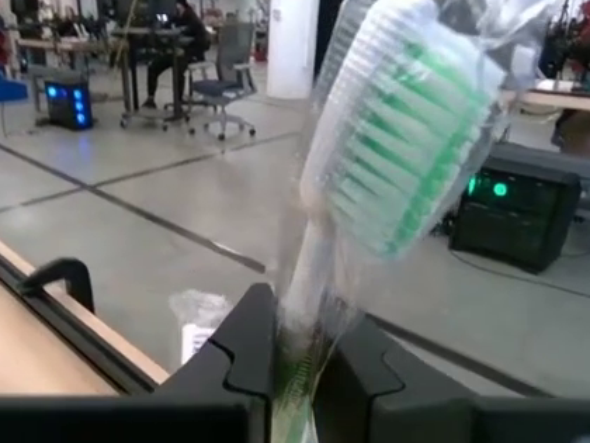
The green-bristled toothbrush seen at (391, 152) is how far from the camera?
7 centimetres.

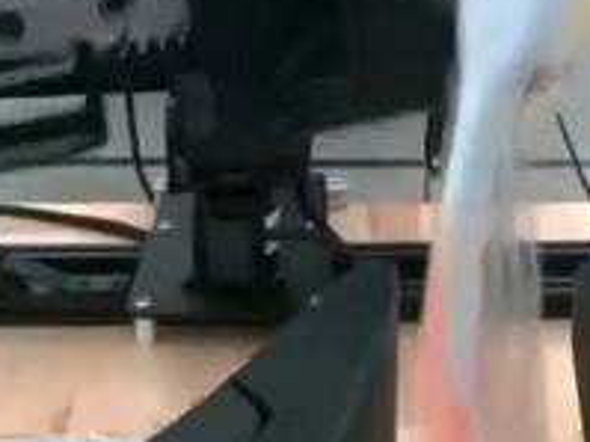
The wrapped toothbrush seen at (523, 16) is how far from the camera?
10 centimetres.

